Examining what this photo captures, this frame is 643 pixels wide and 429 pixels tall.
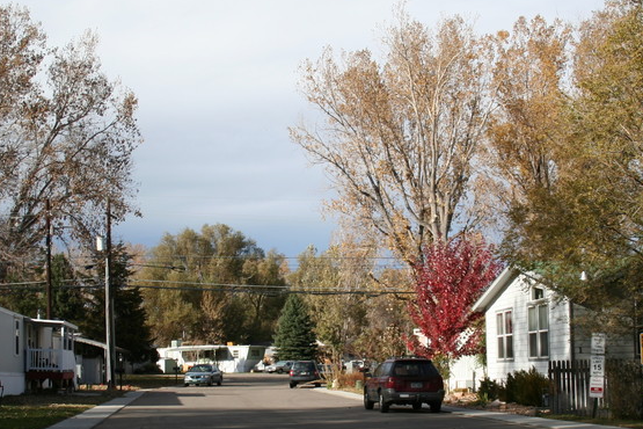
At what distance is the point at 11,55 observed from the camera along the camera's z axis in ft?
142

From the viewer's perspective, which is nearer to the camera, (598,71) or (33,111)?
(598,71)

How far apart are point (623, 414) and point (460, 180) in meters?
20.9

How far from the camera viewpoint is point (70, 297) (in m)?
70.8

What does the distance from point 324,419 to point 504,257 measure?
652cm

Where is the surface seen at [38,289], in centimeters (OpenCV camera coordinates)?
(-2109, 561, 7232)

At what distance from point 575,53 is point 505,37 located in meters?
5.28

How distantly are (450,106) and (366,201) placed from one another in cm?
577

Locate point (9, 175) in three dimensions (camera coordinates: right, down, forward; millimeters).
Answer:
(-14049, -1720, 44080)

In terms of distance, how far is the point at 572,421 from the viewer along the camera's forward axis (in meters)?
23.2

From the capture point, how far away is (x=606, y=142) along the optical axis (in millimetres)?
21323

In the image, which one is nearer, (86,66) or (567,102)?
(567,102)

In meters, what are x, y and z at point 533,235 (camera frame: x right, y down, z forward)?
(5.17, 0.53, 23.46)

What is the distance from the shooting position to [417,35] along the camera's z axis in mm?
42390

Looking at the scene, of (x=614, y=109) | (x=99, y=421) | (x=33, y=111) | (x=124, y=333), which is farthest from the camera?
(x=124, y=333)

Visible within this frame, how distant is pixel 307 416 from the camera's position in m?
27.1

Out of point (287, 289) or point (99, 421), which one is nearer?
point (99, 421)

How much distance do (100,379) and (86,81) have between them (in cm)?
2806

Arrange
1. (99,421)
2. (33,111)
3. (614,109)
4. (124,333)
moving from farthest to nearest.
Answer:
(124,333) → (33,111) → (99,421) → (614,109)

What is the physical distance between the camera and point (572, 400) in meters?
26.3

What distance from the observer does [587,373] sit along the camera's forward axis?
25.4 metres

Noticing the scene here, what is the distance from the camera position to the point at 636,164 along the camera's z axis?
21.7 meters

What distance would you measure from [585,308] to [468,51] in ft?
63.6
